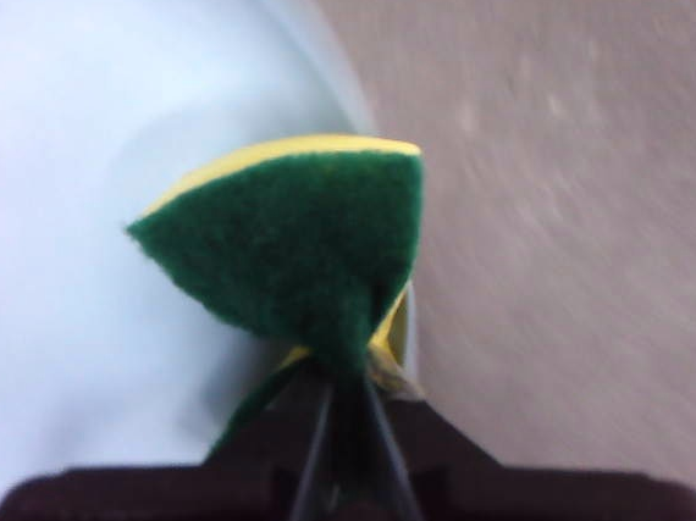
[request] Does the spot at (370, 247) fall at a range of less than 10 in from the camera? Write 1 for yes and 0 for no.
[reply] 1
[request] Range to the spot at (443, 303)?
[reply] About 13.7 in
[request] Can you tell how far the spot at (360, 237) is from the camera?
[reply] About 5.2 in
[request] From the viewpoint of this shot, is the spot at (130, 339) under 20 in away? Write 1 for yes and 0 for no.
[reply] 1
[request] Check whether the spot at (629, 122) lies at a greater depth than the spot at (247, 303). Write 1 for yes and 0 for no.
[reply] 1
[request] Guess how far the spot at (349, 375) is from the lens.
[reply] About 4.5 in
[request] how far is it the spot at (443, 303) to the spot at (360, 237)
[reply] About 8.9 in
